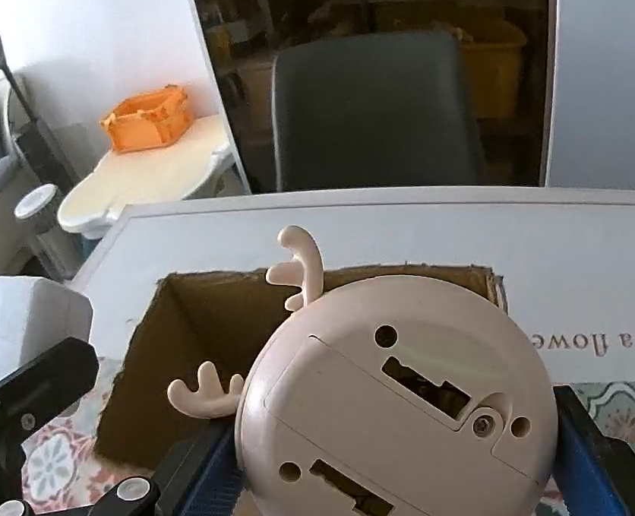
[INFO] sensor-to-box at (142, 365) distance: 29.1 centimetres
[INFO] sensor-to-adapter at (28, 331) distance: 13.2 centimetres
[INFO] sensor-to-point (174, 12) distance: 139.7 centimetres
